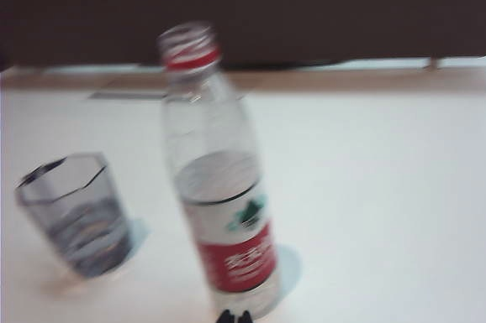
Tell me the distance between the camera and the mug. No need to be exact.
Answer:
about 14 in
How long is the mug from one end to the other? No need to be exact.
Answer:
about 5 in
